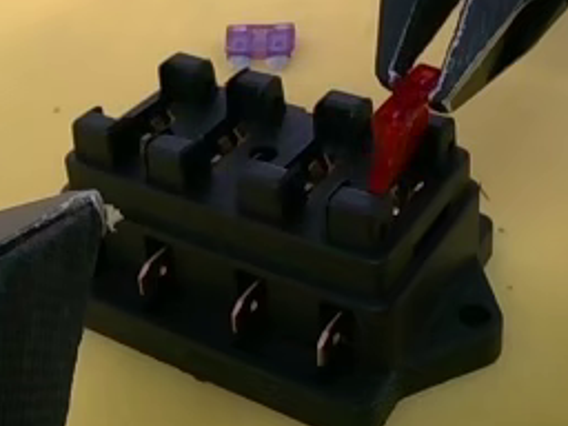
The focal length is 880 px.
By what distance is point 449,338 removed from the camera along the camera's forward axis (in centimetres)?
13.9

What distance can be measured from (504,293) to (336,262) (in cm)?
4.2

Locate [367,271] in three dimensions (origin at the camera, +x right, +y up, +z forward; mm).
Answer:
(12, -8, 127)

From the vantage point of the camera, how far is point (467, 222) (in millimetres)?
145

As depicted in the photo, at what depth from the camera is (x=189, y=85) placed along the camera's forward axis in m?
0.16

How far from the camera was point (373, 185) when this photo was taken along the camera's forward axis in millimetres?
131

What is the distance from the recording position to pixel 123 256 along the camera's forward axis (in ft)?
0.50

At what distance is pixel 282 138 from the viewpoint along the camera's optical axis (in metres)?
0.15

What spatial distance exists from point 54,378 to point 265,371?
2.09 inches

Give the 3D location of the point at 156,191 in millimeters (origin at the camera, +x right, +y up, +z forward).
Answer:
(-21, 4, 144)

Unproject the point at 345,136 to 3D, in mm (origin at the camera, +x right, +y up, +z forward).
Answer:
(10, 13, 143)

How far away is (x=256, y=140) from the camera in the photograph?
150 millimetres

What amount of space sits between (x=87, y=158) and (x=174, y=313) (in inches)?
1.22

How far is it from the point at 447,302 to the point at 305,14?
13.9cm

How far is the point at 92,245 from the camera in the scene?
0.10 metres

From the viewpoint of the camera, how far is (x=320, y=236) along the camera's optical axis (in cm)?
13.1
